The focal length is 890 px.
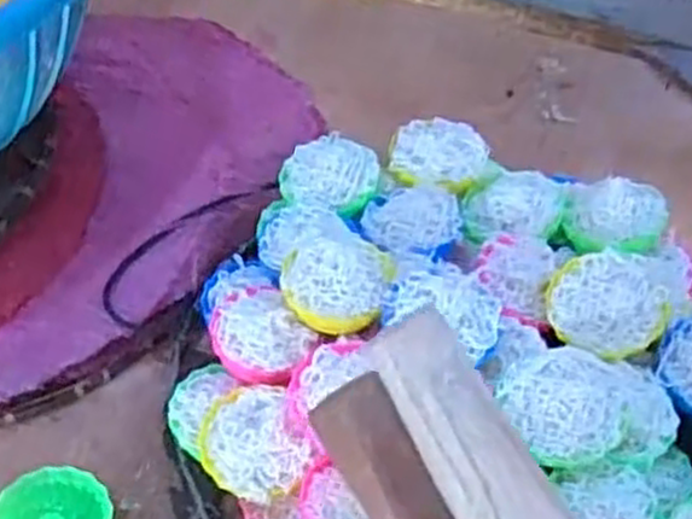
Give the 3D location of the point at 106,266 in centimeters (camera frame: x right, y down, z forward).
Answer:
(-14.6, 0.4, 53.9)

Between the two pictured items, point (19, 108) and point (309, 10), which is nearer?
point (19, 108)

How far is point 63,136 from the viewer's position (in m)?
0.627

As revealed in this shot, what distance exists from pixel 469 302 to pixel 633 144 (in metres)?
0.285

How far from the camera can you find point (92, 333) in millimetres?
506

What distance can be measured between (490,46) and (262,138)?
0.742 ft

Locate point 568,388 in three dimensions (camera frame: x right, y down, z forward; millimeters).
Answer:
(104, 61, 420)

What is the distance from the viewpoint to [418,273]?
1.538 ft

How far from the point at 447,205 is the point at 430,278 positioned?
0.094 m

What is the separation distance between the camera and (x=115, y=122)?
25.60 inches

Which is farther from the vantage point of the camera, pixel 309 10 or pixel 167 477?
pixel 309 10

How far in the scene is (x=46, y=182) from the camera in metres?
0.600

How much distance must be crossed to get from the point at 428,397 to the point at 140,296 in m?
0.324

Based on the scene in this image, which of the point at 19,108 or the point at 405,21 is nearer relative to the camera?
the point at 19,108

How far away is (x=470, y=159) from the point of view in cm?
56.3

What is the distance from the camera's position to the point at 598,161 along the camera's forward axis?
667 millimetres

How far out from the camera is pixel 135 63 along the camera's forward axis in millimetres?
692

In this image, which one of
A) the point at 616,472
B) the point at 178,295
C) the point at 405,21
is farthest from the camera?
the point at 405,21

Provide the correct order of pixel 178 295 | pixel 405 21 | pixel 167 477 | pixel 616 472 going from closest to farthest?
pixel 616 472 < pixel 167 477 < pixel 178 295 < pixel 405 21

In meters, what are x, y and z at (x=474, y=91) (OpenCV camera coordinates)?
(0.100, -0.131, 0.716)

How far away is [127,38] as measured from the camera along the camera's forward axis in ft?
2.330

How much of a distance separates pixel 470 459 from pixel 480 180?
349 mm

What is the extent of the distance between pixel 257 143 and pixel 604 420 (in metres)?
0.322
